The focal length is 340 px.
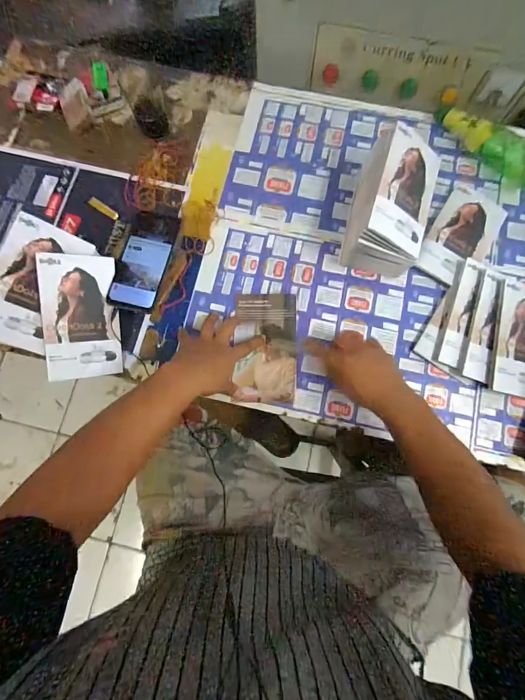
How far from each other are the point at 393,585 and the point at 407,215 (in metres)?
0.506

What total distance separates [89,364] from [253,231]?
34.2 cm

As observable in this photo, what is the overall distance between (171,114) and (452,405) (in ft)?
2.339

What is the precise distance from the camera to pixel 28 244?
1.554 feet

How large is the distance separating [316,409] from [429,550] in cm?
23.6

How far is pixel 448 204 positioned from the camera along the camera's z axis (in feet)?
1.939

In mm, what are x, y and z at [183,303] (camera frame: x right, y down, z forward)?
(-132, -77, 568)

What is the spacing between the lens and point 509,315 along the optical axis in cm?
53.1

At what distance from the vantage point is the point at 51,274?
47.2 centimetres

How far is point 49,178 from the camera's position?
0.606 meters

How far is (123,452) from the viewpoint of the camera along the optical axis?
37.8cm

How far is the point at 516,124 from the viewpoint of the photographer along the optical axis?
67.9 centimetres

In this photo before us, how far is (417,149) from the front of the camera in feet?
1.668

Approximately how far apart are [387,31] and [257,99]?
0.802 feet

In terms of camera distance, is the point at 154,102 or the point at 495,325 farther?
the point at 154,102

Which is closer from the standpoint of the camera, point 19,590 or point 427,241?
point 19,590

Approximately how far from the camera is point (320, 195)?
607mm

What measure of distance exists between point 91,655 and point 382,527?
0.363 meters

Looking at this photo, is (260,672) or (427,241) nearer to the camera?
(260,672)

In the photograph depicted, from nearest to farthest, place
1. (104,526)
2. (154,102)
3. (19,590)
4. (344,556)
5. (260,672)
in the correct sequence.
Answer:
(19,590)
(260,672)
(344,556)
(154,102)
(104,526)

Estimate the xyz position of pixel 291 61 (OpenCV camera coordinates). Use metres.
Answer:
(0.055, -0.550, 0.650)

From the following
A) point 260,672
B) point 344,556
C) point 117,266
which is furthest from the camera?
point 117,266

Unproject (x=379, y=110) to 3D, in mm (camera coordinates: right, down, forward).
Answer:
(219, -449, 638)
